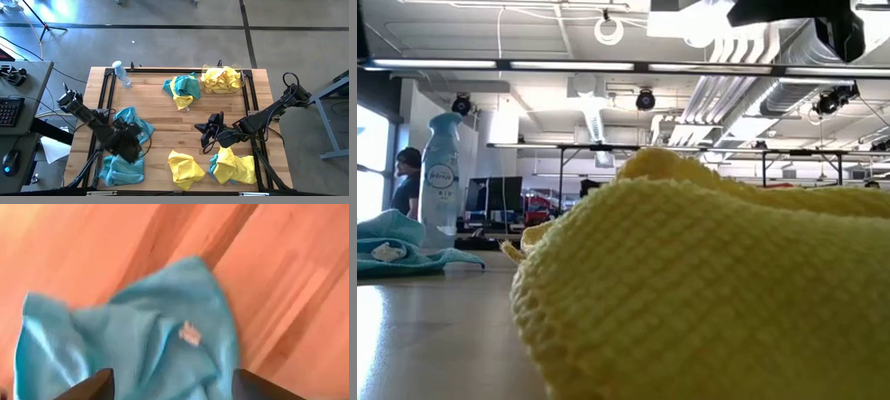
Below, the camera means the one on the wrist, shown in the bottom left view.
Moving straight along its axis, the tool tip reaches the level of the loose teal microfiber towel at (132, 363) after 14.5 centimetres.
